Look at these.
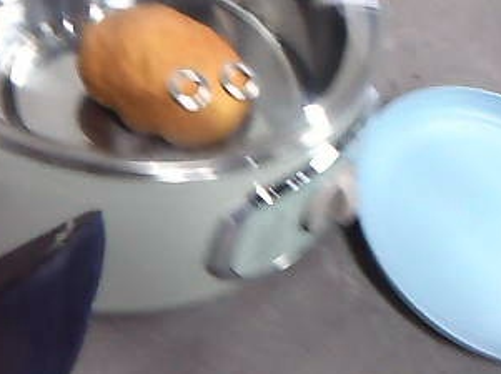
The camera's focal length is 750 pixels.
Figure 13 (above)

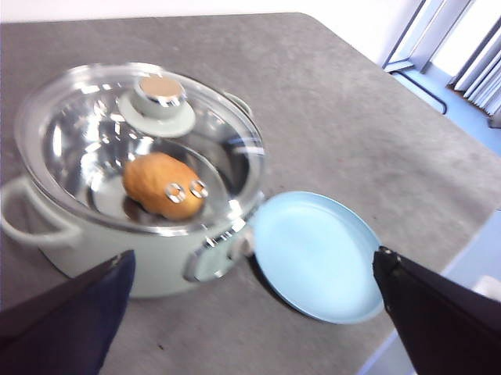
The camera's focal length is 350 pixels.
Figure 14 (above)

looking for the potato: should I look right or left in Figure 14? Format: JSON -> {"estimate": "left"}
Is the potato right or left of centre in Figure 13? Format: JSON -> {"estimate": "left"}
